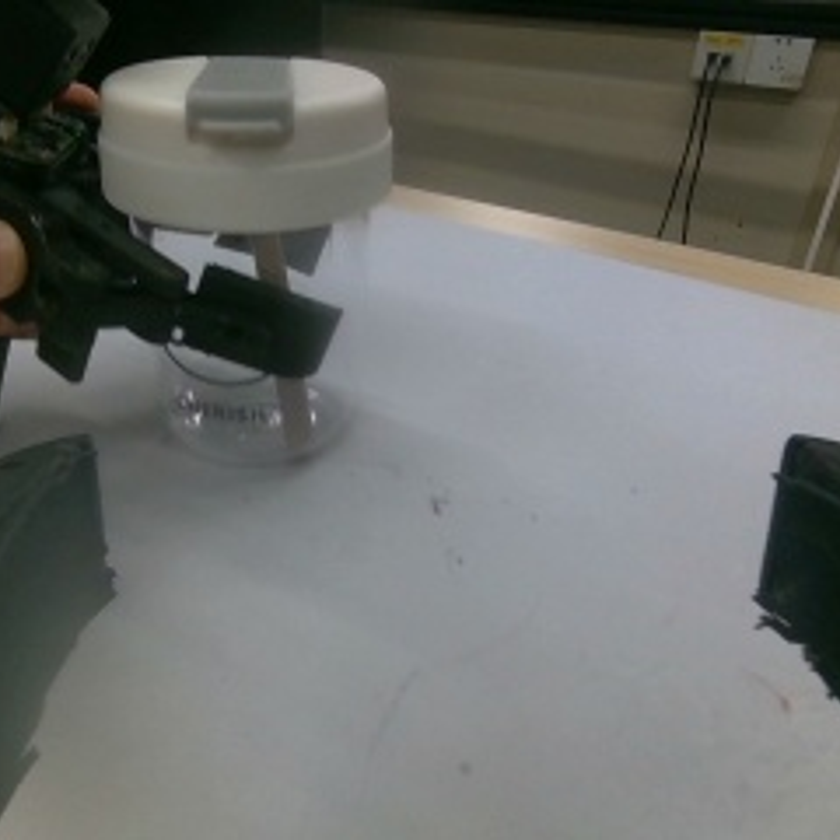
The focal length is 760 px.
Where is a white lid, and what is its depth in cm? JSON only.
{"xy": [243, 148], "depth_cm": 17.7}
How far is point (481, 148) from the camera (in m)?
1.541
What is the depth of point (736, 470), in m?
0.249
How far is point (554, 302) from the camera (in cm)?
35.5
